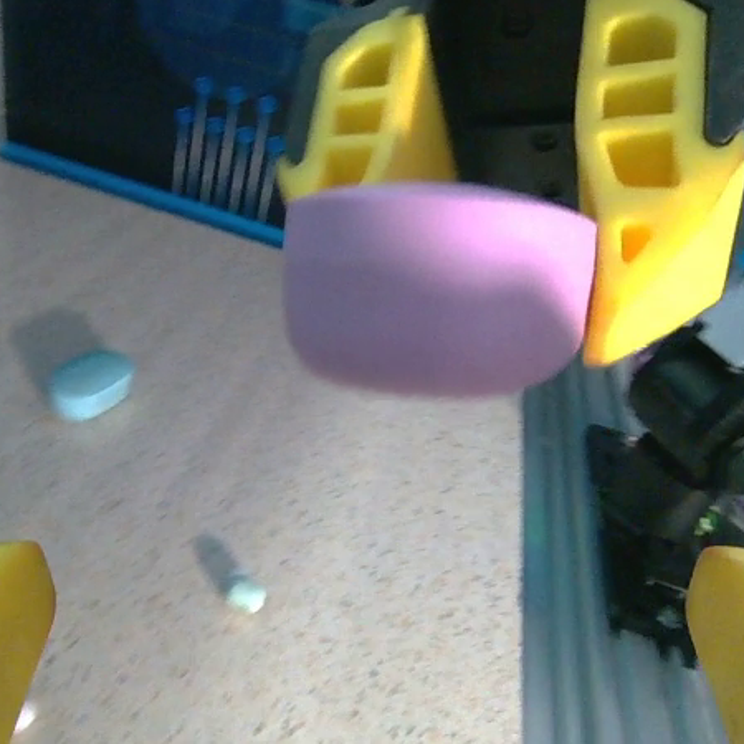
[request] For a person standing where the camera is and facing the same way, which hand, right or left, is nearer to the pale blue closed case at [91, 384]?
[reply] Left
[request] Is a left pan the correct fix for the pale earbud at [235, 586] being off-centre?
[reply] Yes
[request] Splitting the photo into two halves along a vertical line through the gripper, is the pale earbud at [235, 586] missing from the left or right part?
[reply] Right
